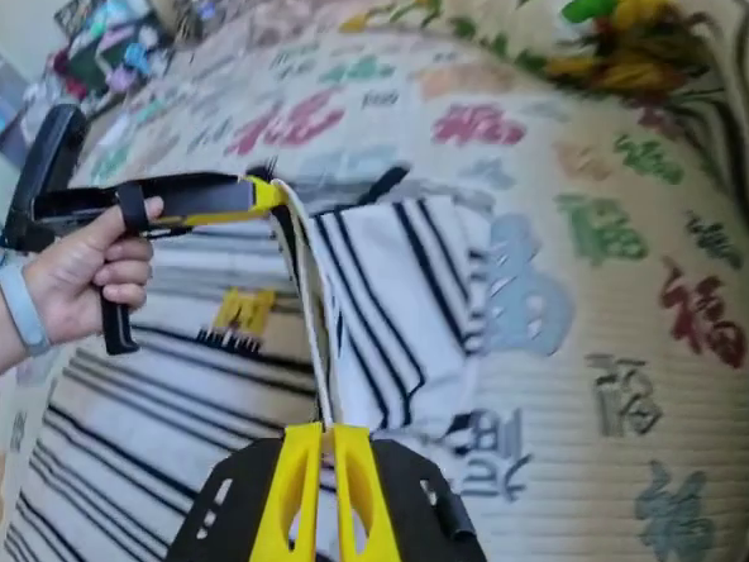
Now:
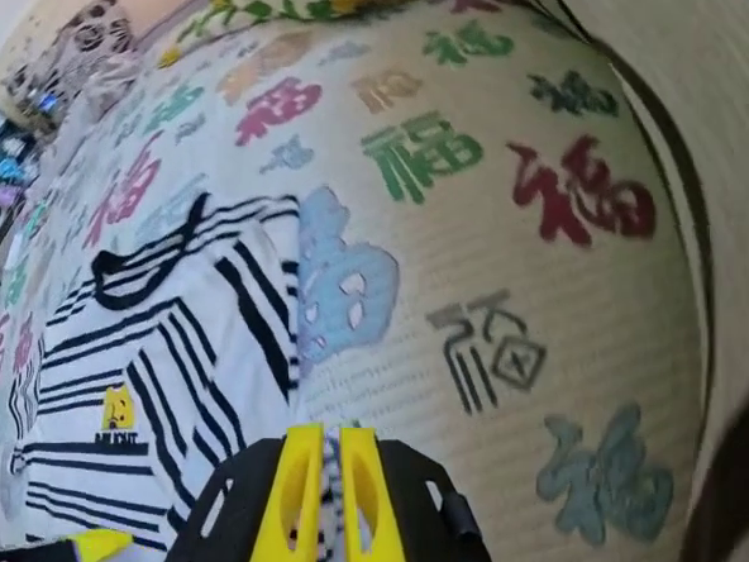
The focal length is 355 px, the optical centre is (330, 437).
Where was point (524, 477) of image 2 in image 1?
[627, 496]
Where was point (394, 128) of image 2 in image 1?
[584, 198]
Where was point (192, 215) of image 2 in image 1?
[382, 176]
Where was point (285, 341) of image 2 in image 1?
[465, 316]
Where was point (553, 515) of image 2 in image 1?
[640, 530]
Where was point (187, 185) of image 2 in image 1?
[375, 147]
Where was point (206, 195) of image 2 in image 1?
[408, 168]
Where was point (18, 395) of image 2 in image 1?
hidden
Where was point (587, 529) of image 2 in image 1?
[658, 548]
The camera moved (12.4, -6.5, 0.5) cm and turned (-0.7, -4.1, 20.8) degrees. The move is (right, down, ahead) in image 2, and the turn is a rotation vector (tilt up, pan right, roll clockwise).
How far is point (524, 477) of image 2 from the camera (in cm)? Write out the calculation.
Same point in image 1: (627, 496)
Lens distortion: too large to triangulate
Estimated depth ≈ 18.4 cm
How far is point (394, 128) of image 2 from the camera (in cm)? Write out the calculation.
Same point in image 1: (584, 198)
Lens distortion: too large to triangulate
Estimated depth ≈ 24.6 cm
